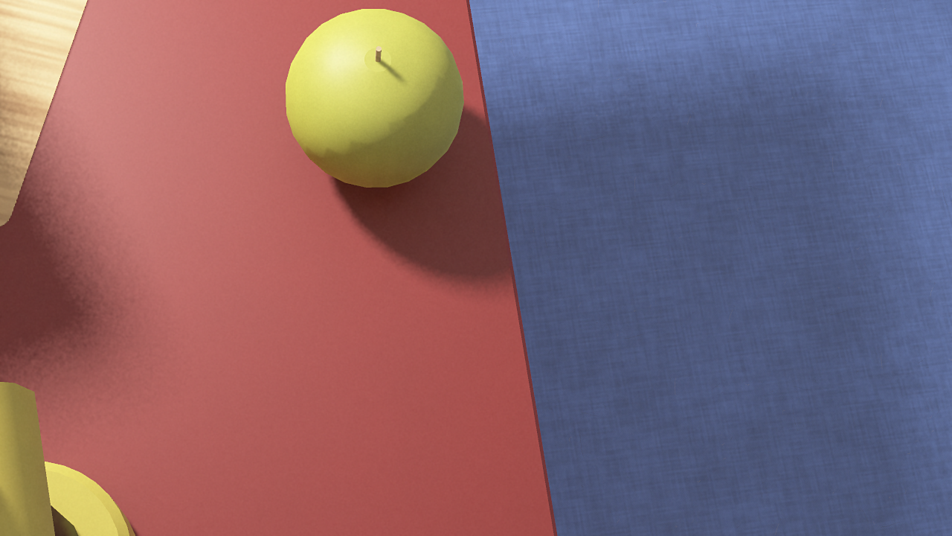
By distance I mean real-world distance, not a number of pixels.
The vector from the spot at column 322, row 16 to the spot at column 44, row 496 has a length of 32.8 cm.
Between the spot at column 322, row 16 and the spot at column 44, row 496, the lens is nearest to the spot at column 44, row 496.
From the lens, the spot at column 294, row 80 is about 62.4 cm away.
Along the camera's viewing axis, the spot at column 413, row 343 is 64.8 cm out.
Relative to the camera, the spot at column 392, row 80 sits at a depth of 60.8 cm.
